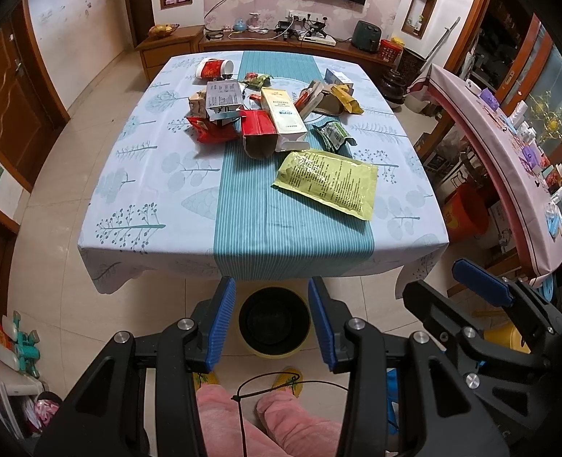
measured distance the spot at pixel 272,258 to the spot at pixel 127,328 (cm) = 88.2
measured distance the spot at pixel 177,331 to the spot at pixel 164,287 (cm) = 91.6
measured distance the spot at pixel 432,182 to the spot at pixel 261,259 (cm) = 152.2
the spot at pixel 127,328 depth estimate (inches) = 28.7
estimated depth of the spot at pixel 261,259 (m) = 0.293
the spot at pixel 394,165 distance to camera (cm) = 38.8
